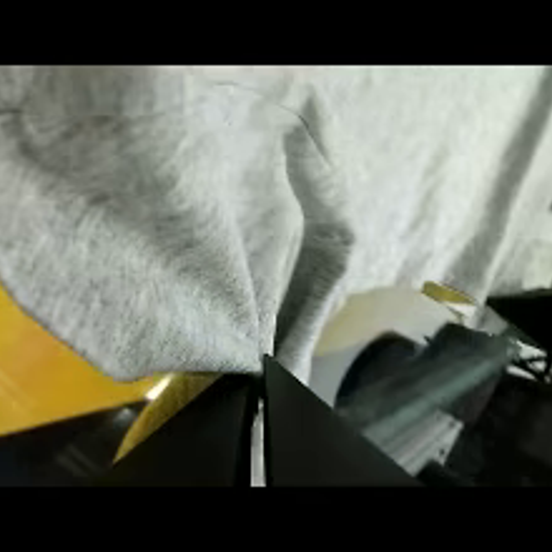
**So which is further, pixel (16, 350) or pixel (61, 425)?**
pixel (61, 425)

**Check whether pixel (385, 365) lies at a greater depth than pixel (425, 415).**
no

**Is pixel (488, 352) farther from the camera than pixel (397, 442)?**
yes

